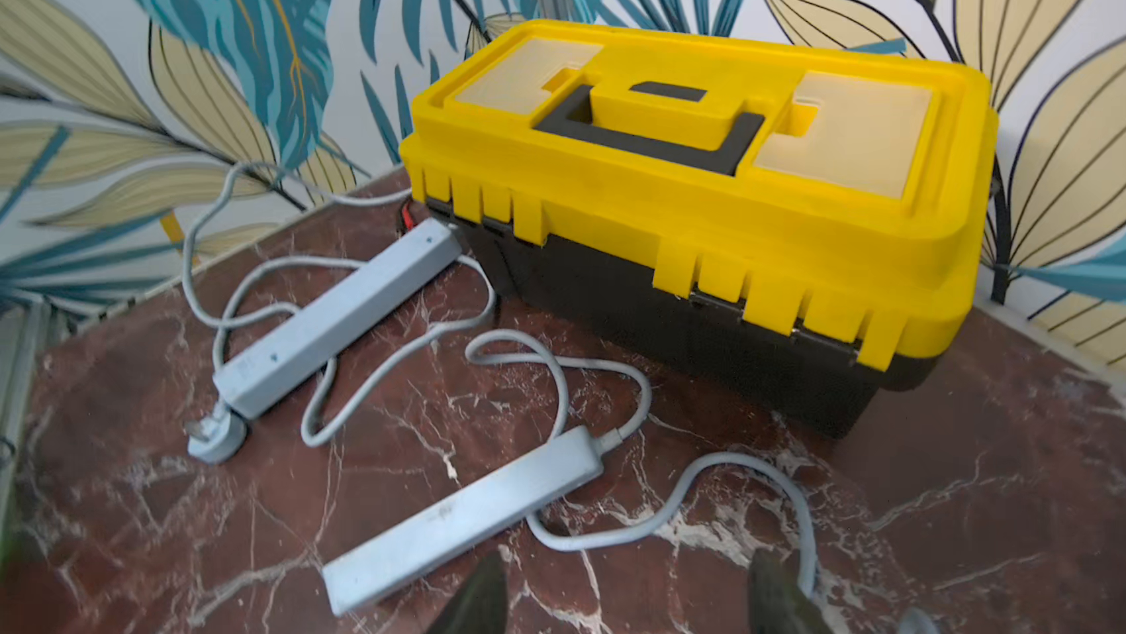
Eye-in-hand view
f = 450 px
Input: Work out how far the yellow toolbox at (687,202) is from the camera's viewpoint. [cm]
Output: Approximately 22.3 cm
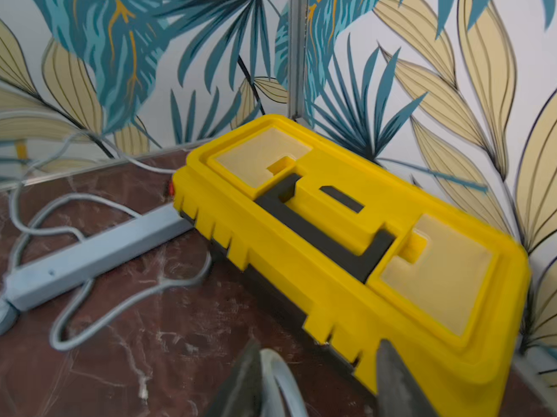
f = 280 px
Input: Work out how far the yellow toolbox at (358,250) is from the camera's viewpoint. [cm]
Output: Approximately 26.4 cm
